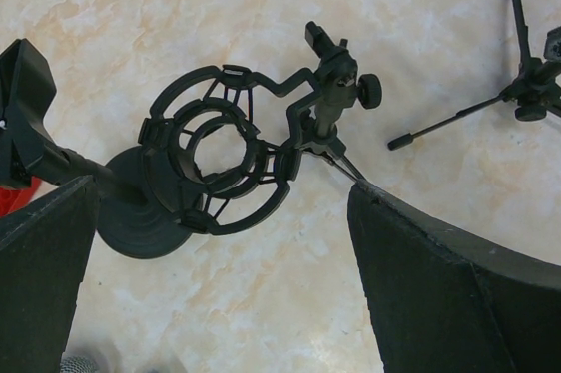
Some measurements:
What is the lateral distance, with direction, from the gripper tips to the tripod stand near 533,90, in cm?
It's 25.9cm to the right.
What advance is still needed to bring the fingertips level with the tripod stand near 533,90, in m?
0.174m or so.
